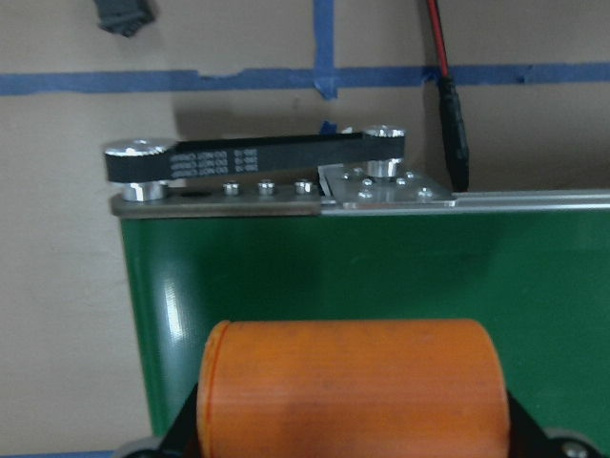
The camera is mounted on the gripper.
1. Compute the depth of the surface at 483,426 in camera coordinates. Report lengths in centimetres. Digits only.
11.7
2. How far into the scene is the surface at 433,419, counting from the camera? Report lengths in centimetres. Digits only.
11.7
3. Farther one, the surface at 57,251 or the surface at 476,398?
surface at 57,251
